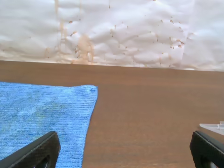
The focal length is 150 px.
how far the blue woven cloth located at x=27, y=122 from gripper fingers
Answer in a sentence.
The gap from the gripper tips to the blue woven cloth located at x=27, y=122 is around 307 mm.
